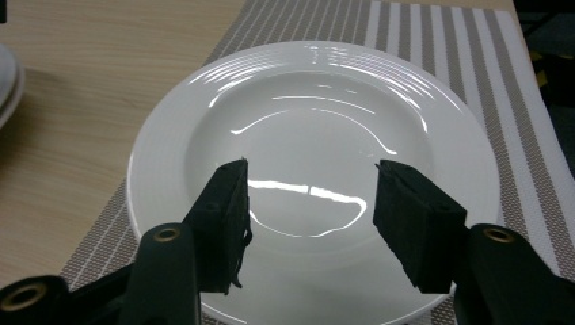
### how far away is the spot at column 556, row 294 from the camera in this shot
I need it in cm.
I'd estimate 5.1 centimeters.

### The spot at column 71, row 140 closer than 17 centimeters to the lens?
No

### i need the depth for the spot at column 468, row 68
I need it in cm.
Maybe 28.2 centimeters.

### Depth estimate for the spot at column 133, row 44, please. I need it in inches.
Depth: 12.8 inches.

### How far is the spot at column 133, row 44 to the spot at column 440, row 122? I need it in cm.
Approximately 32.0 centimeters.

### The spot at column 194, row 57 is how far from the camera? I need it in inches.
About 12.0 inches from the camera.

